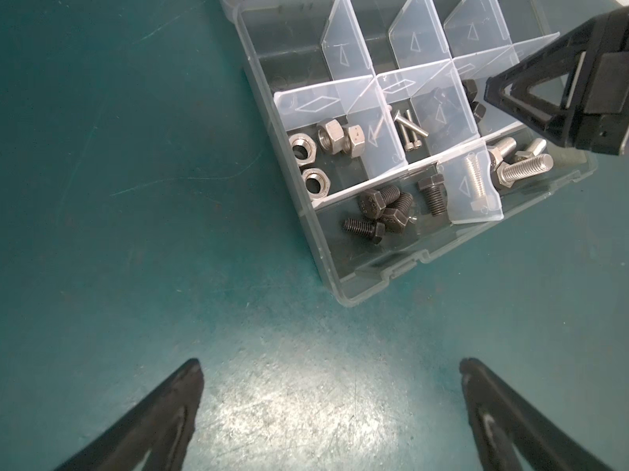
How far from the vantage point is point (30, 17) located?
0.181 meters

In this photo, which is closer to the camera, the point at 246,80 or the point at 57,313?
the point at 57,313

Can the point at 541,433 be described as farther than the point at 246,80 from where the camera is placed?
No

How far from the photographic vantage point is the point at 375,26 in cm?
23.2

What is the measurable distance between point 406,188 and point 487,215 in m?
0.068

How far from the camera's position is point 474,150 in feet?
0.655

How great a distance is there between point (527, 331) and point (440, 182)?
0.176 metres

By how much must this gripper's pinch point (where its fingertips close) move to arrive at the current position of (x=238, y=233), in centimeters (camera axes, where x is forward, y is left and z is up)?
(10.6, 6.1, 5.0)

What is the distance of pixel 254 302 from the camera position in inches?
7.87

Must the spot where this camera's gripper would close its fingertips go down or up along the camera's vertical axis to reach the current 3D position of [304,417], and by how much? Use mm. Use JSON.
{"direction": "down", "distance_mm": 79}

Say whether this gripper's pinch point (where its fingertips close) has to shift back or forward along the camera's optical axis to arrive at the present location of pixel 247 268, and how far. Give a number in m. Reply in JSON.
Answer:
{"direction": "forward", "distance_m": 0.105}

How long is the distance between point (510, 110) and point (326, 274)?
0.623 ft

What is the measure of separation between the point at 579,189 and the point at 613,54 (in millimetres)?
219

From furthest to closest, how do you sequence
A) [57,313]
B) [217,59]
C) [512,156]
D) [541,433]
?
[512,156]
[217,59]
[57,313]
[541,433]

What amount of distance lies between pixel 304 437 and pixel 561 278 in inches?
12.05

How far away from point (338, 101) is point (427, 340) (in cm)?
20.2

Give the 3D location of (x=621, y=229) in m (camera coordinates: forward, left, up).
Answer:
(0.309, -0.389, 0.008)

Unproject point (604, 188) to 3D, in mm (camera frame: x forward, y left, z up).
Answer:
(308, -365, 55)

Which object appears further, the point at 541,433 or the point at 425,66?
the point at 425,66

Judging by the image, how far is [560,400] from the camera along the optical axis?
0.860ft

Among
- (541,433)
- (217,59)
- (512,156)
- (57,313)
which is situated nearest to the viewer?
(541,433)

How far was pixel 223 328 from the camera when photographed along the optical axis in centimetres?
19.4

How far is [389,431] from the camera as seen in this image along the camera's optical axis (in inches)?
8.53

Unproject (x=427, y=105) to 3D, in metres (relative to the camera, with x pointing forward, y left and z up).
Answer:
(0.230, -0.102, 0.110)

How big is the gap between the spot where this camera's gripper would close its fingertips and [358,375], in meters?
0.135

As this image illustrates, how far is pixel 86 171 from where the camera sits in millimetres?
182

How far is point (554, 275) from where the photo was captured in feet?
0.901
